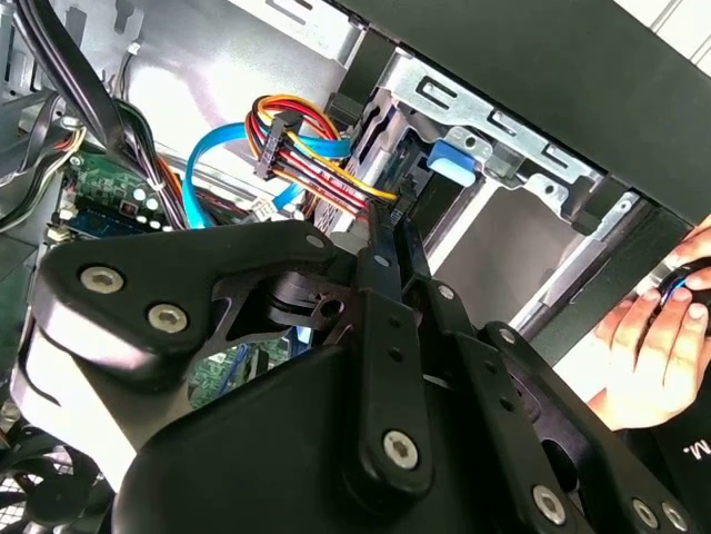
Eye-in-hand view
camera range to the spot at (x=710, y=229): 34 centimeters
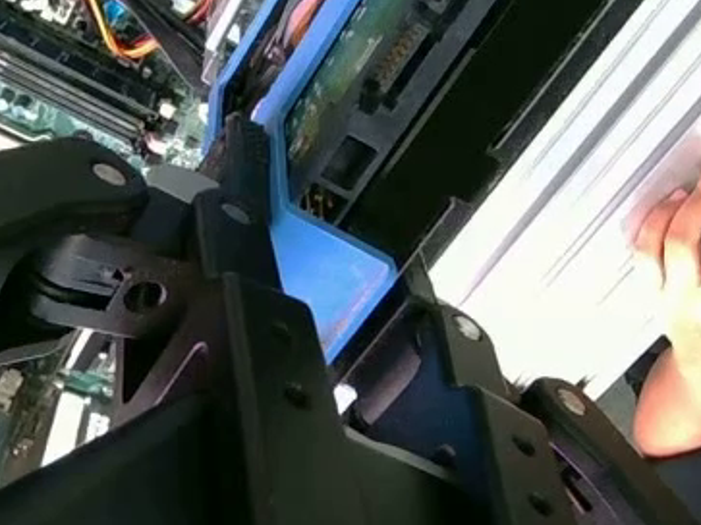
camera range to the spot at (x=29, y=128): 39 centimeters
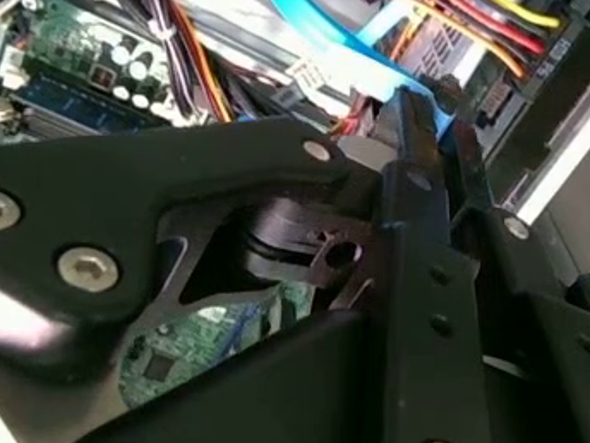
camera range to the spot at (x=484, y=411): 7 centimeters
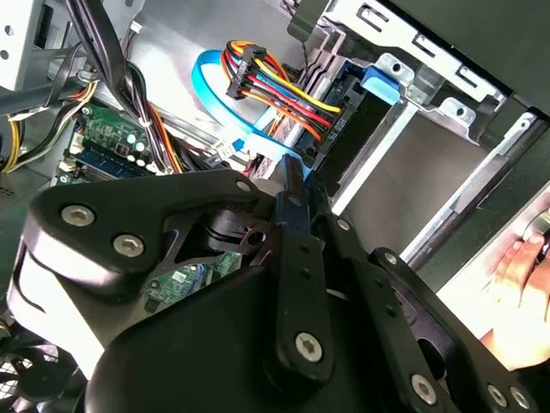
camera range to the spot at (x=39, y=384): 30 centimeters
